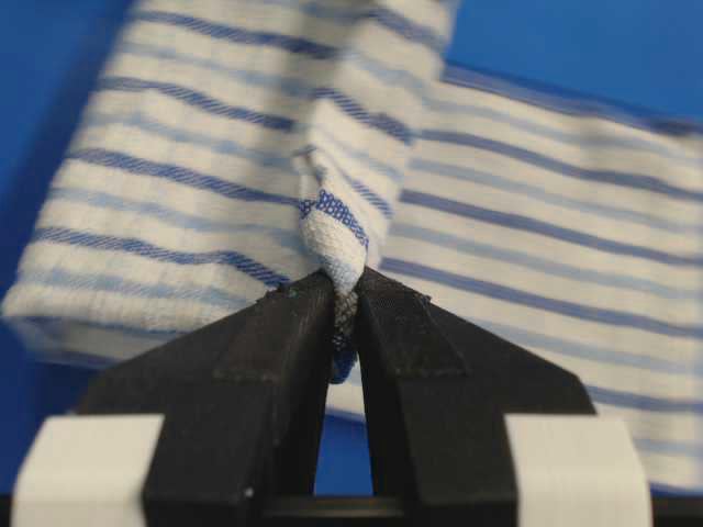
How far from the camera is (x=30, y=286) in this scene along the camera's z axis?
20.2cm

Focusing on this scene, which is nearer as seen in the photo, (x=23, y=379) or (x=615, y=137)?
(x=23, y=379)

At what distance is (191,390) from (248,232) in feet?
0.43

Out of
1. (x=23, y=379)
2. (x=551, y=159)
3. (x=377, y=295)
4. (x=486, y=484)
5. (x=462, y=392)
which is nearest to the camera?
(x=486, y=484)

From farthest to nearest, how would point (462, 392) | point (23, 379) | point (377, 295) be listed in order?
1. point (23, 379)
2. point (377, 295)
3. point (462, 392)

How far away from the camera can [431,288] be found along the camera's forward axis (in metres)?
0.23

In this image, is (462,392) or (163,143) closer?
(462,392)

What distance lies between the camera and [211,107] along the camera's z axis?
0.24 m

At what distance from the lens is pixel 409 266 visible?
226mm

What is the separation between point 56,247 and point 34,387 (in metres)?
0.04

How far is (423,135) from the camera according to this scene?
0.25 metres

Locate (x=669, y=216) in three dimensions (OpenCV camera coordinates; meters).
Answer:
(0.115, -0.015, 0.242)

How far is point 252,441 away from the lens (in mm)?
76

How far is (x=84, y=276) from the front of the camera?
205 mm

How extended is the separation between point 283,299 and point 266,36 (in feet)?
0.51

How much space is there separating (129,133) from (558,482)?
0.20 meters

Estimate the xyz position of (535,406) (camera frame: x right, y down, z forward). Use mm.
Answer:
(23, 17, 81)

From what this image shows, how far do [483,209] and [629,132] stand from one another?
2.58 inches

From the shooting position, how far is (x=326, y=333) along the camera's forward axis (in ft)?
0.45

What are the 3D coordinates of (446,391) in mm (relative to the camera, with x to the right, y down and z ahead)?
(14, 17, 90)

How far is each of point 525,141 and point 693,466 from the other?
12.2 cm

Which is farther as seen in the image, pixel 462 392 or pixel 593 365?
pixel 593 365

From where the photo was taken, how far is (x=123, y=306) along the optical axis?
20.3 centimetres
